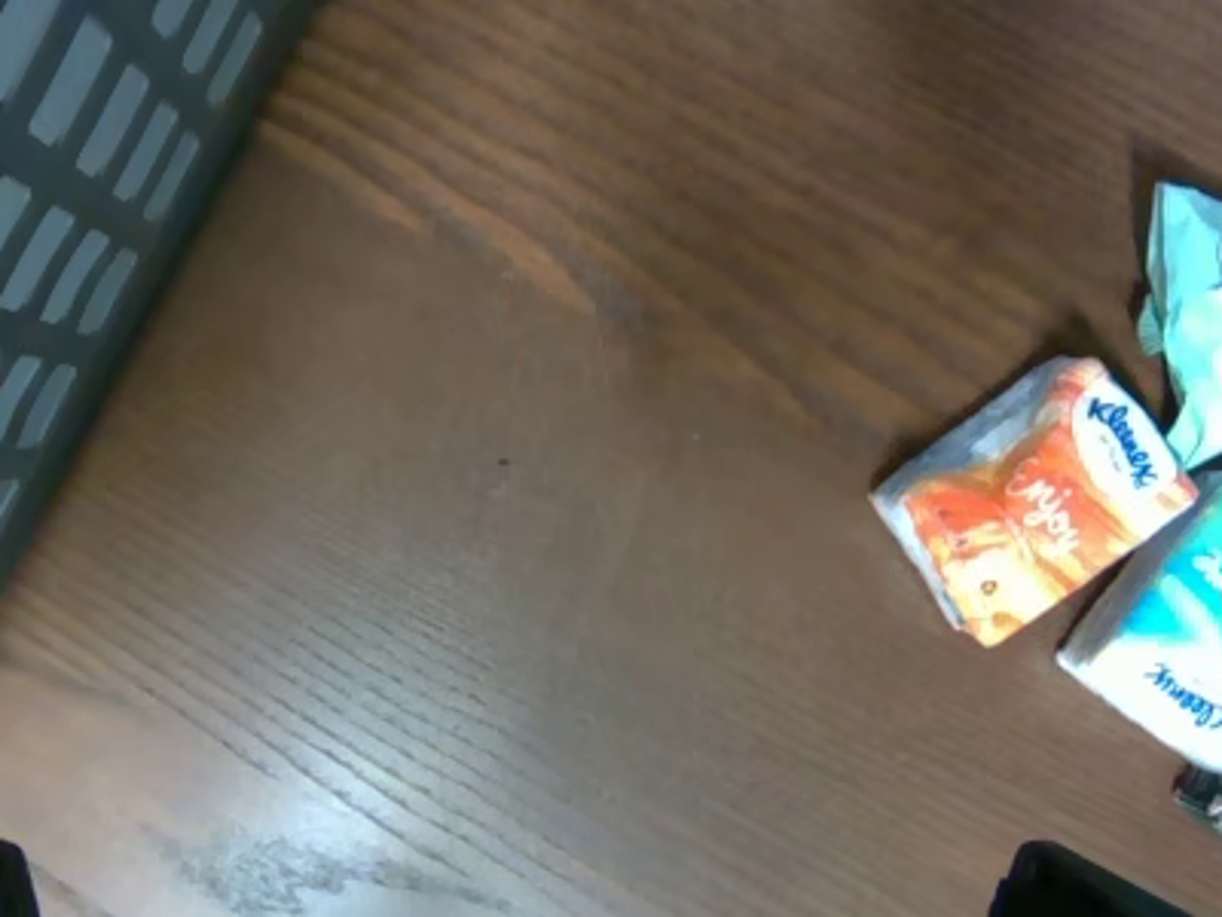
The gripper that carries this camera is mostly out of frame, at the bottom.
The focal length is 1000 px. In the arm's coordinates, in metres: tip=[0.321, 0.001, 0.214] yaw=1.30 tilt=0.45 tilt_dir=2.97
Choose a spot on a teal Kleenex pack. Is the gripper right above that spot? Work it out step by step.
Teal Kleenex pack: at (1208, 640)
Going straight down, the gripper lands at: (533, 657)
Error right in the image ≈ 0.188 m
Error up in the image ≈ 0.011 m
Image right, in the arm's axes = (cos(yaw), sin(yaw)) = (cos(1.30), sin(1.30)) = (0.267, 0.964)
Image up, in the arm's axes = (-sin(yaw), cos(yaw)) = (-0.964, 0.267)
Move = error right × image right + error up × image up = 0.188 × (0.267, 0.964) + 0.011 × (-0.964, 0.267) = (0.040, 0.184) m
Target = tip + move = (0.321, 0.001) + (0.040, 0.184) = (0.361, 0.185) m
Distance to move = √(0.040² + 0.184²) = 0.188 m
Lined up (within 0.02 m)? 0.188 ≥ 0.02, so no
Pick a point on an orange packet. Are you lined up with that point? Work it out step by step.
Orange packet: at (1043, 487)
Going straight down, the gripper lands at: (533, 657)
Error right in the image ≈ 0.140 m
Error up in the image ≈ 0.052 m
Image right, in the arm's axes = (cos(yaw), sin(yaw)) = (cos(1.30), sin(1.30)) = (0.267, 0.964)
Image up, in the arm's axes = (-sin(yaw), cos(yaw)) = (-0.964, 0.267)
Move = error right × image right + error up × image up = 0.140 × (0.267, 0.964) + 0.052 × (-0.964, 0.267) = (-0.013, 0.149) m
Target = tip + move = (0.321, 0.001) + (-0.013, 0.149) = (0.308, 0.150) m
Distance to move = √((-0.013)² + 0.149²) = 0.150 m
Lined up (within 0.02 m)? 0.150 ≥ 0.02, so no
